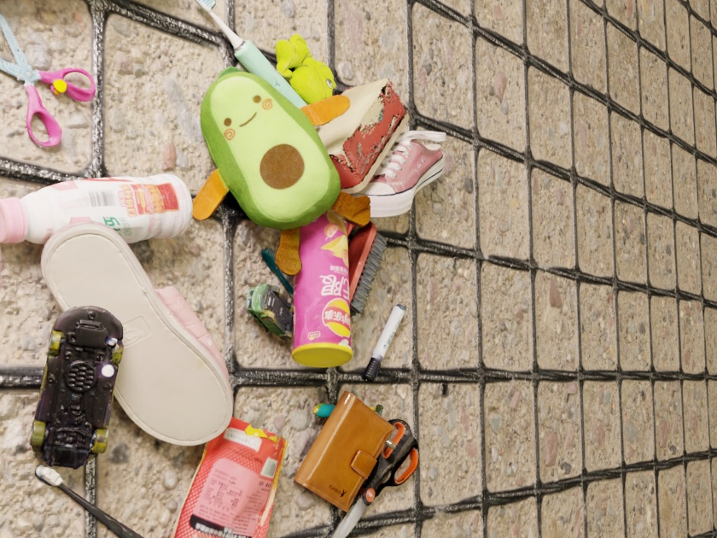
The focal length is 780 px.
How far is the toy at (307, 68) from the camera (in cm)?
101.5
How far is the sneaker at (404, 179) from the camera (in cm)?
107.8
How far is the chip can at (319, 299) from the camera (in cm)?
95.1
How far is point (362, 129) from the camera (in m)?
0.985
